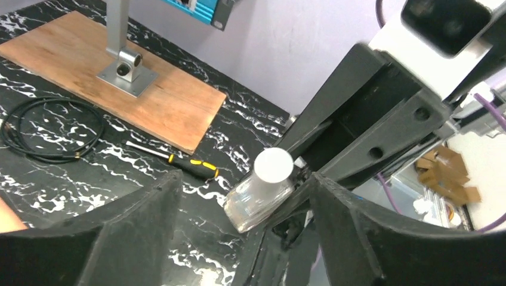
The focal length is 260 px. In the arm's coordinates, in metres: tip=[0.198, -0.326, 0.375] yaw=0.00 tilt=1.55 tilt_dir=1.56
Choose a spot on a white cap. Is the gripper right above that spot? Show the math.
White cap: at (272, 166)
Going straight down, the gripper lands: below the picture
Error right in the picture ≈ -0.002 m
Error up in the picture ≈ -0.017 m (measured in the arm's xy plane; from this camera angle, the point appears above the landing spot)
Picture right, in the arm's axes = (cos(yaw), sin(yaw)) = (cos(0.00), sin(0.00)) = (1.000, 0.000)
Picture up, in the arm's axes = (-sin(yaw), cos(yaw)) = (0.000, 1.000)
Move = error right * picture right + error up * picture up = -0.002 * (1.000, 0.000) + (-0.017) * (0.000, 1.000) = (-0.002, -0.017) m
Target = tip + move = (0.198, -0.326) + (-0.002, -0.017) = (0.196, -0.343) m
Distance to move = sqrt((-0.002)^2 + (-0.017)^2) = 0.017 m
Lined up (within 0.02 m)? 0.017 < 0.02, so yes
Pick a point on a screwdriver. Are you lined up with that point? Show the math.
Screwdriver: at (203, 170)
Going straight down, the gripper lands: below the picture
Error right in the picture ≈ 0.049 m
Error up in the picture ≈ 0.213 m
Picture right, in the arm's axes = (cos(yaw), sin(yaw)) = (cos(0.00), sin(0.00)) = (1.000, 0.000)
Picture up, in the arm's axes = (-sin(yaw), cos(yaw)) = (0.000, 1.000)
Move = error right * picture right + error up * picture up = 0.049 * (1.000, 0.000) + 0.213 * (0.000, 1.000) = (0.049, 0.213) m
Target = tip + move = (0.198, -0.326) + (0.049, 0.213) = (0.247, -0.113) m
Distance to move = sqrt(0.049^2 + 0.213^2) = 0.219 m
Lined up (within 0.02 m)? 0.219 >= 0.02, so no
